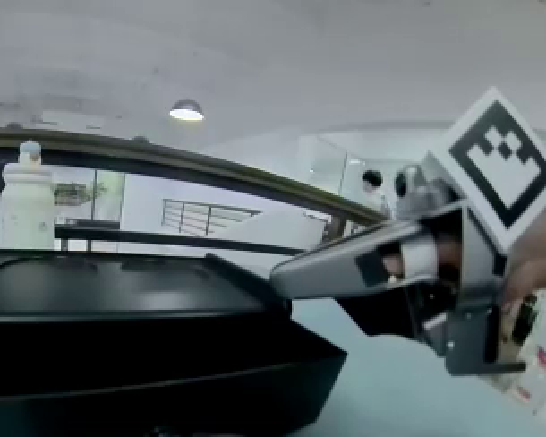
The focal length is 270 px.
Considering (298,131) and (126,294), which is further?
(298,131)

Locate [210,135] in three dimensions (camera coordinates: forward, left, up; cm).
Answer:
(617.6, 129.9, 190.5)

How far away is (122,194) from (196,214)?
7.797ft

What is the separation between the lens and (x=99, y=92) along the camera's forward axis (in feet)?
15.94

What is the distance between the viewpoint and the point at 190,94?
5.41 metres

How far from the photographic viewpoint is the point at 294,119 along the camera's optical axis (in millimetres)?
4633

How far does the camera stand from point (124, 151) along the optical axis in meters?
0.60

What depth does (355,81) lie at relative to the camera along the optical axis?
12.574 feet

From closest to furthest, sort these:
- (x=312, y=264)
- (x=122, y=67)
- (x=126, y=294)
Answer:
(x=126, y=294)
(x=312, y=264)
(x=122, y=67)

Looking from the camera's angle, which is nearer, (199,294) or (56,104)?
(199,294)

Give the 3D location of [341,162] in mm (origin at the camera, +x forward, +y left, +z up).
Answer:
(5406, -1251, 1038)

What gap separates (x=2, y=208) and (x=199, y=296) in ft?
0.99

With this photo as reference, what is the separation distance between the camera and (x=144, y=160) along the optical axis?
0.64 meters

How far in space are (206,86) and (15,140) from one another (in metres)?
5.41

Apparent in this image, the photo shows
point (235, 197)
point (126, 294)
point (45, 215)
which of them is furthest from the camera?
point (235, 197)

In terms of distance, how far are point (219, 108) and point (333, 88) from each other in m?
2.62

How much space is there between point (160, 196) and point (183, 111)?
4.04m

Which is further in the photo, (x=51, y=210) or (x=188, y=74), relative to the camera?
(x=188, y=74)

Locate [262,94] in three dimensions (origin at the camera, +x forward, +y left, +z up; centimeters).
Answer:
(495.8, 9.2, 218.0)

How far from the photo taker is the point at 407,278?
0.556ft

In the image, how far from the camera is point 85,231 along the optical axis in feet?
1.88

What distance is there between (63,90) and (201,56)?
294.8cm

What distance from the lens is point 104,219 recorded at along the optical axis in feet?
22.98
